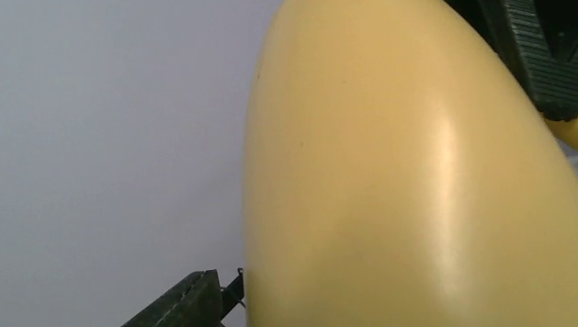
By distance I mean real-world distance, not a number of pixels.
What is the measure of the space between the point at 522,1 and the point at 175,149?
18.12 inches

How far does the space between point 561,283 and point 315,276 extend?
39 millimetres

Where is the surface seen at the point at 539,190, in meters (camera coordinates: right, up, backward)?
(0.043, -0.005, -0.065)

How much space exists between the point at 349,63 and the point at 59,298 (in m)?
0.455

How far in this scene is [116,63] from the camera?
1.627 ft

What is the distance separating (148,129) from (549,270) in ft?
1.628

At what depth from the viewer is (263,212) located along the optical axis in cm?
8.7

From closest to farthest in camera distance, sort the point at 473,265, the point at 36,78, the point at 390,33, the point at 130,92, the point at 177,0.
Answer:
the point at 473,265
the point at 390,33
the point at 36,78
the point at 130,92
the point at 177,0

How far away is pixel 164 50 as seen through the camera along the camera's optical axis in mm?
527

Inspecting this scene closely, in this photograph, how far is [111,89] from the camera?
49.0 cm

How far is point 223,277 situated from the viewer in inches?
20.70

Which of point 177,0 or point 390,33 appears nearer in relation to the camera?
point 390,33

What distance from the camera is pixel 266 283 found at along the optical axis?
3.16 inches

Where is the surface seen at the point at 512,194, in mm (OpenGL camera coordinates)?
(38, -5, -64)

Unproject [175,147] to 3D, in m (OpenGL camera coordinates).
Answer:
(-0.142, 0.021, -0.517)

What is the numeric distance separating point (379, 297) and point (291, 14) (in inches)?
3.02

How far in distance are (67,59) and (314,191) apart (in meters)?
0.488

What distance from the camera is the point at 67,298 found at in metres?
0.434

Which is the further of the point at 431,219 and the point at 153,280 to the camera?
the point at 153,280

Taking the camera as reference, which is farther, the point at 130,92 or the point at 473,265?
the point at 130,92

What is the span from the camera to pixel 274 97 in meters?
0.095

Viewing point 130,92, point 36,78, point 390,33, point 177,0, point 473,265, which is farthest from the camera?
point 177,0

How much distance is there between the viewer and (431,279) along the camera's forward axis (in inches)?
2.36
